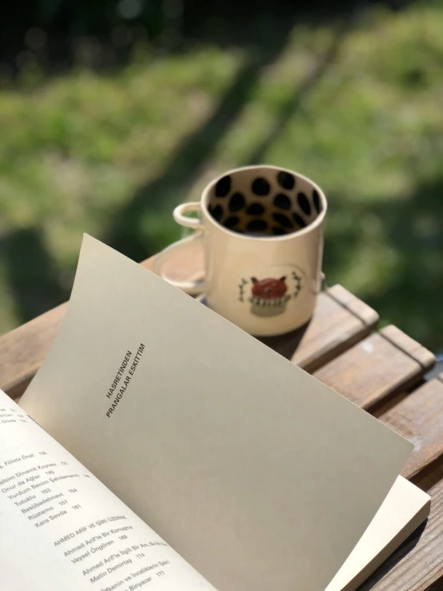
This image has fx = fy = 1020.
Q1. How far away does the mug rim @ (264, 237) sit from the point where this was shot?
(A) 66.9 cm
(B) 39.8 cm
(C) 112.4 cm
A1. (A) 66.9 cm

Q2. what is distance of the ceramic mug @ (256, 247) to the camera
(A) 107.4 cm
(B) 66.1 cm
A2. (B) 66.1 cm

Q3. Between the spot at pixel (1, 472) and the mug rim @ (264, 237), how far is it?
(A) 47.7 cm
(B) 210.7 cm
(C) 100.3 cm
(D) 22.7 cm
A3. (D) 22.7 cm

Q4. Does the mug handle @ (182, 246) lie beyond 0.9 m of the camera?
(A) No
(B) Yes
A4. (A) No

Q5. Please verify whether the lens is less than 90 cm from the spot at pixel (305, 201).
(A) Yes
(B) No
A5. (A) Yes

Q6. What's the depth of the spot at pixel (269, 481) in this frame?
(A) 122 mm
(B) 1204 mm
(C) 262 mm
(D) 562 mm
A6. (D) 562 mm

